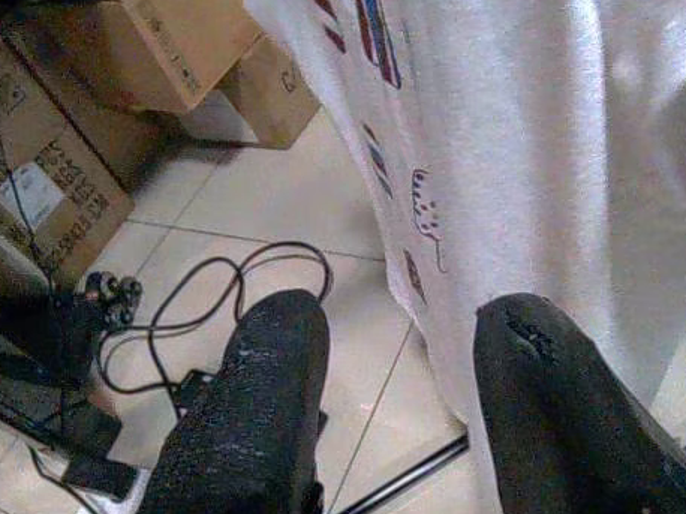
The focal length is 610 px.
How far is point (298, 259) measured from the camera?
106.4 cm

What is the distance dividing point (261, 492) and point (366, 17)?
27.3cm

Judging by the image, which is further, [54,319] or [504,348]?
[54,319]

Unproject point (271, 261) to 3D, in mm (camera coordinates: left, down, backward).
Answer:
(126, 9, -1083)

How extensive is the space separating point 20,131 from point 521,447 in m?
1.165

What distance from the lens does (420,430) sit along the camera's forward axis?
81.4 centimetres

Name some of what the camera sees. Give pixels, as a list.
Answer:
- white garment (544, 147)

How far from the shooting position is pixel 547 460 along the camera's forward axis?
0.069 metres

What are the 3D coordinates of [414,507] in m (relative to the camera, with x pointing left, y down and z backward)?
(-0.090, 0.316, -0.749)

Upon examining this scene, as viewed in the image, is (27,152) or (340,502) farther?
(27,152)

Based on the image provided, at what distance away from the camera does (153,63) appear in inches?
38.12

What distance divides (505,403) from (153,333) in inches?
41.66

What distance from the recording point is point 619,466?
60 millimetres

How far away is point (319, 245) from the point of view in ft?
3.507

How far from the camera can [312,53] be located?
1.468 ft

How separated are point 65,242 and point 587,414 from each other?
4.032 feet

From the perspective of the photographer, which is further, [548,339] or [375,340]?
[375,340]

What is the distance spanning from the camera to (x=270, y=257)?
1.092m
